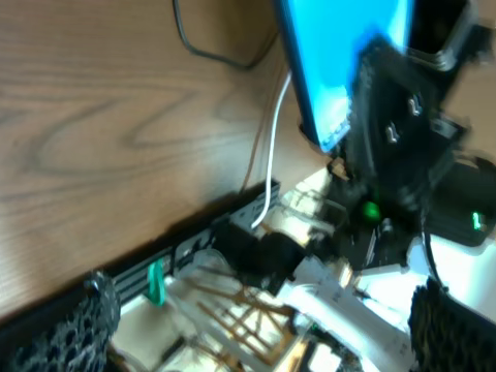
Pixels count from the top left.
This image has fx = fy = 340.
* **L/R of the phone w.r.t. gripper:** right
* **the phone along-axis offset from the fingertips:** 7cm
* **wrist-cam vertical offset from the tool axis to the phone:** up by 7cm
